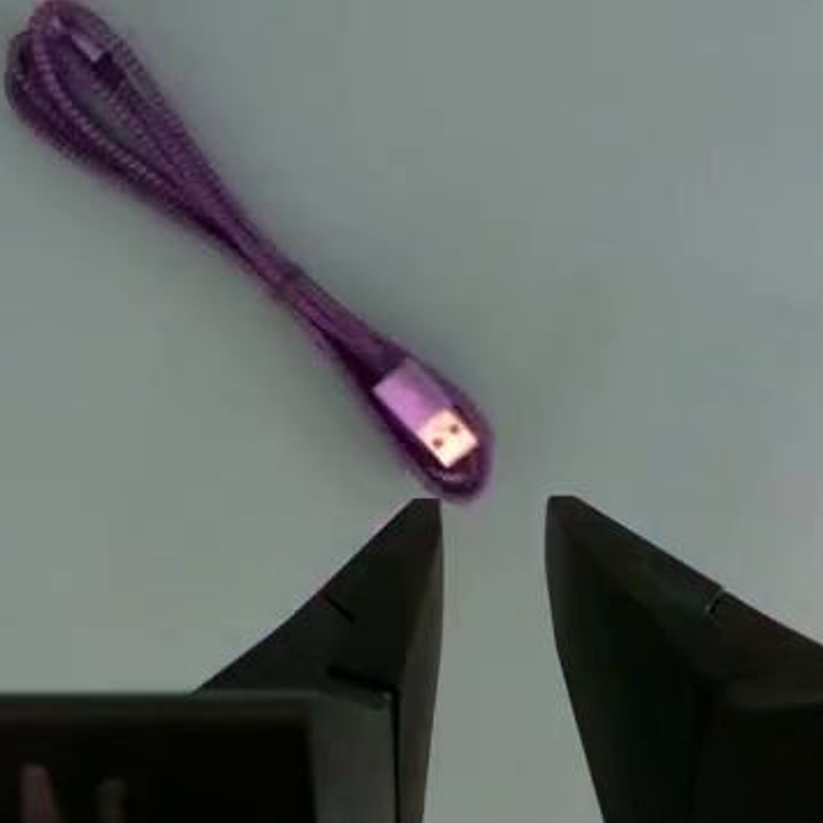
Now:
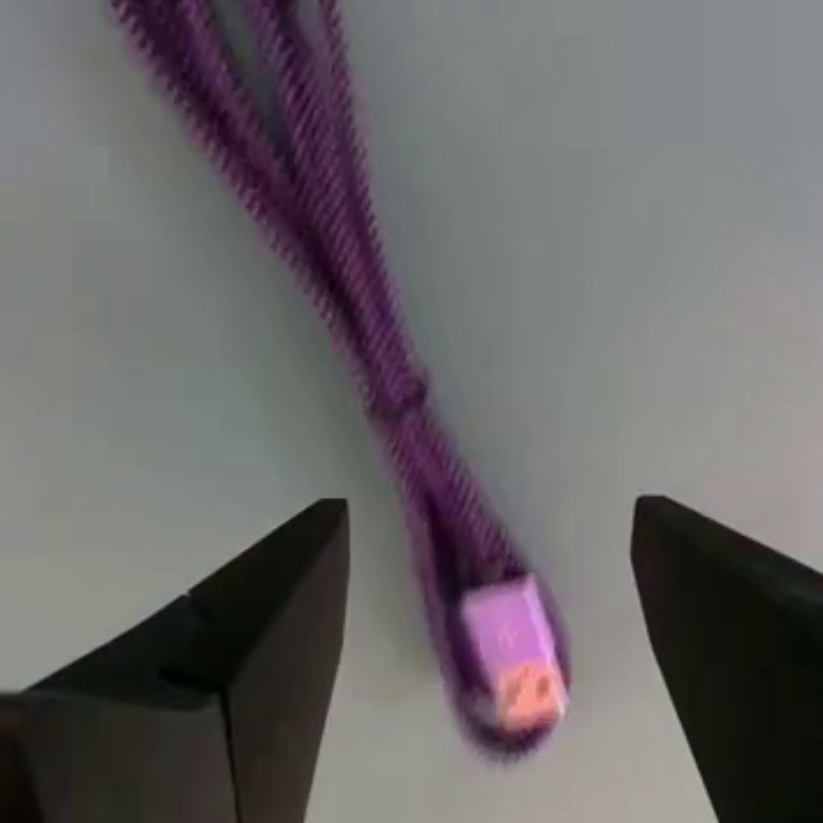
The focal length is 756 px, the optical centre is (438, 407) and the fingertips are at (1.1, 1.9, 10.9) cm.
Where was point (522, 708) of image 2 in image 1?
[449, 446]
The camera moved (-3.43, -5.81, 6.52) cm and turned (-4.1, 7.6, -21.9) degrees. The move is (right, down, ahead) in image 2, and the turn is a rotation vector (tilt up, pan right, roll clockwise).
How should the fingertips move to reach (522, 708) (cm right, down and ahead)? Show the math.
Same point in image 1: (449, 446)
Lens distortion: small
Corrected for the turn = (449, 446) rotated by (4.1, -7.6, 21.9) degrees = (346, 375)
Parallax in y = 375 − 708 = -333 px
Pixels from centre = 375 − 407 = -32 px
Depth = (focal length × move down − pixels from centre × move ahead) / parallax = (756 × (-5.81) − (-32) × 6.52) / (-333) = (-4392.36 − (-208.64)) / (-333) = -4183.72 / (-333) = 12.6 cm
Right of the camera = (x − centre x) × depth / focal length = (522 − 438) × 12.6 / 756 = 1.4 cm
Down from the camera = (y − centre y) × depth / focal length = (708 − 407) × 12.6 / 756 = 5.0 cm
From the fingertips = (right, down, depth) − fingertips = (1.4, 5.0, 12.6) − (1.1, 1.9, 10.9) = (0.3, 3.1, 1.7) cm
Between the fingers? no
